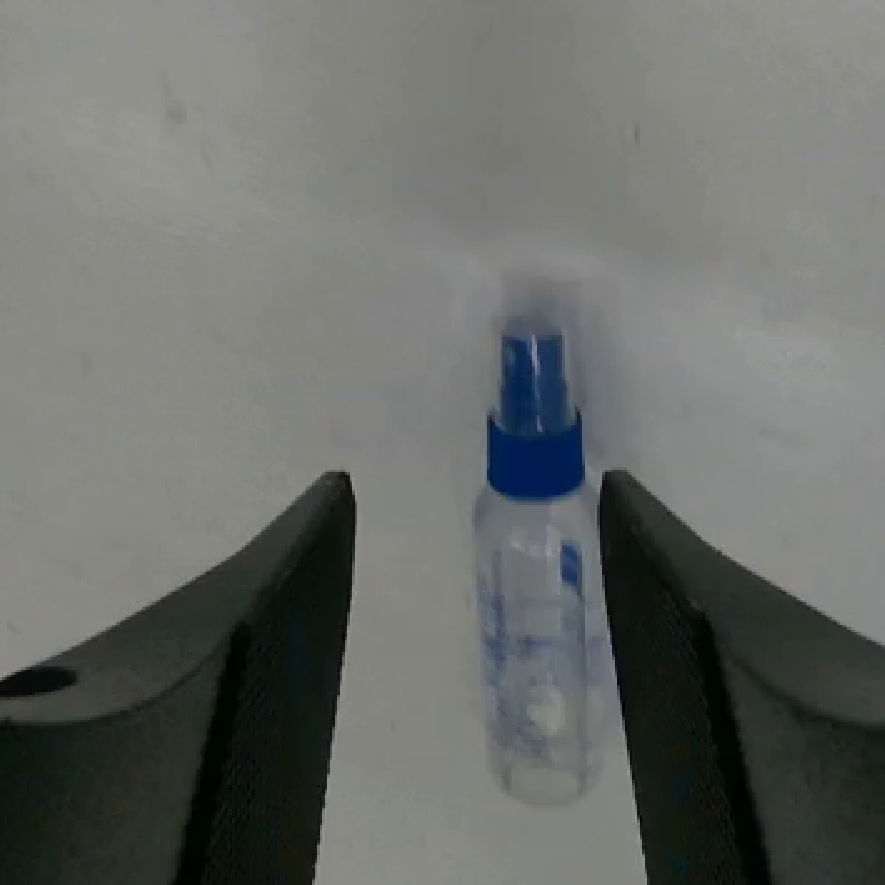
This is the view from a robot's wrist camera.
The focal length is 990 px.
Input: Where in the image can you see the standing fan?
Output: I can't spot any standing fan.
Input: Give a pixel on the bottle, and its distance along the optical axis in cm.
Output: 538,573, 24.6 centimetres
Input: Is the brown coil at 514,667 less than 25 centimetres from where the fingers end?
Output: I can't spot any brown coil.
